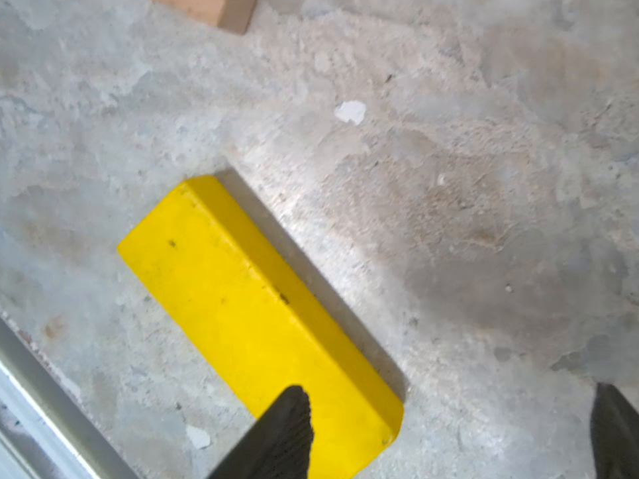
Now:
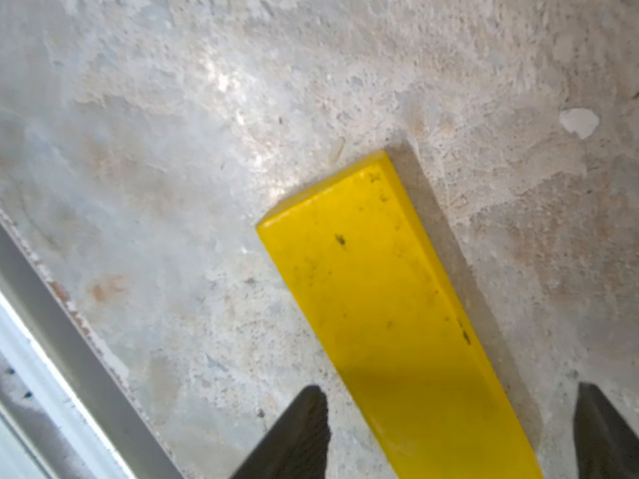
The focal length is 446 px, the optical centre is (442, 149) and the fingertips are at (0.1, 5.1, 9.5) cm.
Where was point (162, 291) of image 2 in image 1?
[89, 321]
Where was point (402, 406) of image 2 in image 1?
[250, 367]
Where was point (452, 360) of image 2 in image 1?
[277, 320]
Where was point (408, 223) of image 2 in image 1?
[215, 218]
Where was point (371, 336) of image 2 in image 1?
[212, 314]
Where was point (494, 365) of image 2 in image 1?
[343, 327]
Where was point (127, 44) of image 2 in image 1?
[34, 148]
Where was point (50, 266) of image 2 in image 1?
[15, 318]
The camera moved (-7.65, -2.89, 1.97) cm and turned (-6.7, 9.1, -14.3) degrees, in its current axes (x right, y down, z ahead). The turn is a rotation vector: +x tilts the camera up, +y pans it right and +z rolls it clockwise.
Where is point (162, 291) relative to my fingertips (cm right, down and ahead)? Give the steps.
Match in image 1: (89, 321)
Lens distortion: small
Corrected for the turn = (89, 321) rotated by (6.7, -9.1, 14.3) degrees = (-62, 174)
Parallax in x = -62 − 162 = -224 px
Pixels from centre = -62 − 442 = -504 px
Depth = (focal length × move right − pixels from centre × move ahead) ÷ parallax = (446 × (-7.65) − (-504) × 1.97) ÷ (-224) = (-3411.9 − (-992.88)) ÷ (-224) = -2419.02 ÷ (-224) = 10.8 cm
Right of the camera ≈ -6.8 cm
Down from the camera ≈ 3.2 cm
From the fingertips = (right, down, depth) − fingertips = (-6.8, 3.2, 10.8) − (0.1, 5.1, 9.5) = (-6.9, -1.9, 1.3) cm
Would the fingertips close on that exact spot? no
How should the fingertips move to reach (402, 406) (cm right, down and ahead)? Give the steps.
Match in image 1: (250, 367)
Lens distortion: small
Corrected for the turn = (250, 367) rotated by (6.7, -9.1, 14.3) degrees = (125, 258)
Parallax in x = 125 − 402 = -277 px
Pixels from centre = 125 − 442 = -317 px
Depth = (focal length × move right − pixels from centre × move ahead) ÷ parallax = (446 × (-7.65) − (-317) × 1.97) ÷ (-277) = (-3411.9 − (-624.49)) ÷ (-277) = -2787.41 ÷ (-277) = 10.1 cm
Right of the camera ≈ -0.9 cm
Down from the camera ≈ 5.4 cm
From the fingertips = (right, down, depth) − fingertips = (-0.9, 5.4, 10.1) − (0.1, 5.1, 9.5) = (-1.0, 0.3, 0.6) cm
Would the fingertips close on that exact spot? yes
